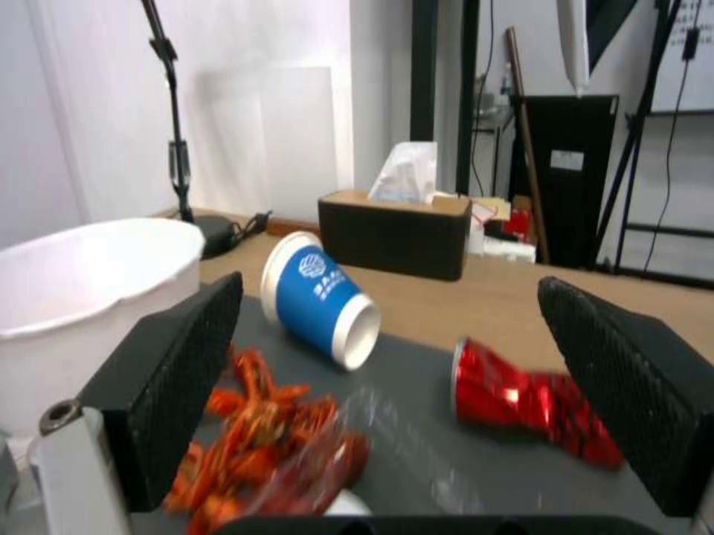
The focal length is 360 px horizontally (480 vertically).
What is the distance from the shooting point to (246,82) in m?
0.72

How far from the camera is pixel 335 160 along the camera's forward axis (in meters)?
0.62

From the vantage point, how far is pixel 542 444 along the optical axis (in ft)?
0.94

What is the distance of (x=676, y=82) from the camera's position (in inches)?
68.74

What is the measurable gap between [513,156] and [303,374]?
2451 millimetres

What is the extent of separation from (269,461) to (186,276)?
0.17 meters

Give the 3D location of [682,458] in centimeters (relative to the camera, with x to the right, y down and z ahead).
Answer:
(6.3, 2.7, 7.0)

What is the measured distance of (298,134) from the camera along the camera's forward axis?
0.63 meters

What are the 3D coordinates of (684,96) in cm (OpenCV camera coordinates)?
(159.6, -65.0, 175.0)

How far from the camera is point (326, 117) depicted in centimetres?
60.0

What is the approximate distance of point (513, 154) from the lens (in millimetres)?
2448

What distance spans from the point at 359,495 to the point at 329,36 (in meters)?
0.56

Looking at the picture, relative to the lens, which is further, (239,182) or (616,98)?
(616,98)

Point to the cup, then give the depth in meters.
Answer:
(320,297), 0.360 meters

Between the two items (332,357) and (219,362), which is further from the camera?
(332,357)

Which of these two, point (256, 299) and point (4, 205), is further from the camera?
point (4, 205)

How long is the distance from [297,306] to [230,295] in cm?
26.3

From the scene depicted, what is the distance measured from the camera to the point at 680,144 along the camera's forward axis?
6.425ft
